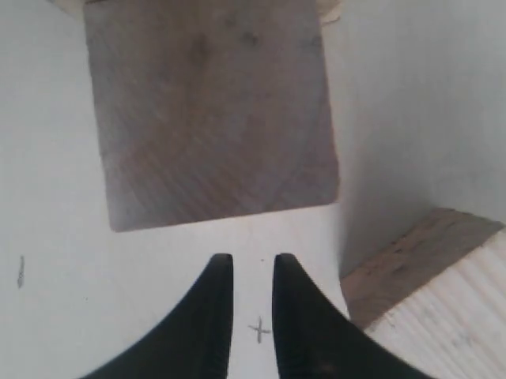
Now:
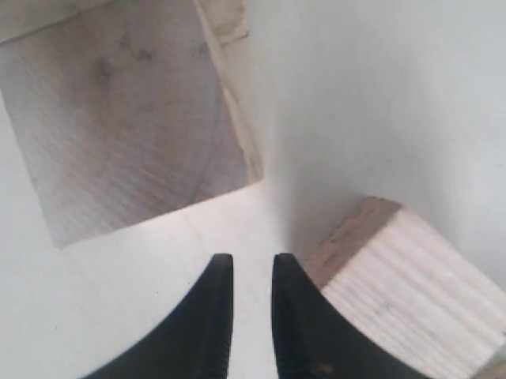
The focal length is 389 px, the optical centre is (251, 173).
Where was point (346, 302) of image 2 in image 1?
[420, 326]
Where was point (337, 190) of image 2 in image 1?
[409, 197]
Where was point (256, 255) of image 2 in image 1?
[306, 253]
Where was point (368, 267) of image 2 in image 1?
[454, 290]
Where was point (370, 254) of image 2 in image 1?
[458, 275]
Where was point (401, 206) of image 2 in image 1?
[502, 226]
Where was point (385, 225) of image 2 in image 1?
[482, 245]
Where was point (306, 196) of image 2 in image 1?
[372, 197]
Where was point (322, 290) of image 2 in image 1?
[393, 307]
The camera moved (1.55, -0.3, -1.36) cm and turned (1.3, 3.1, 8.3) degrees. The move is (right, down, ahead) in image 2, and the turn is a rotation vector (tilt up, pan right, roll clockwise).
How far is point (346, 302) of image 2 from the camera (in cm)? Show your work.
Match in image 1: (420, 326)
Lens distortion: small
Corrected for the turn = (420, 326) rotated by (-1.3, -3.1, -8.3) degrees = (417, 308)
Disparity in x = 417 - 346 = 71 px
Pixels from centre = 417 - 251 = 166 px
Depth = (focal length * move right - pixels from centre * move ahead) / disparity = (389 * 1.55 - 166 * (-1.36)) / 71 = (602.95 - (-225.76)) / 71 = 828.71 / 71 = 11.7 cm
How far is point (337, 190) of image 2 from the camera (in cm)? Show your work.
Match in image 1: (409, 197)
Lens distortion: small
Corrected for the turn = (409, 197) rotated by (-1.3, -3.1, -8.3) degrees = (388, 184)
Disparity in x = 388 - 337 = 51 px
Pixels from centre = 388 - 251 = 137 px
Depth = (focal length * move right - pixels from centre * move ahead) / disparity = (389 * 1.55 - 137 * (-1.36)) / 51 = (602.95 - (-186.32)) / 51 = 789.27 / 51 = 15.5 cm
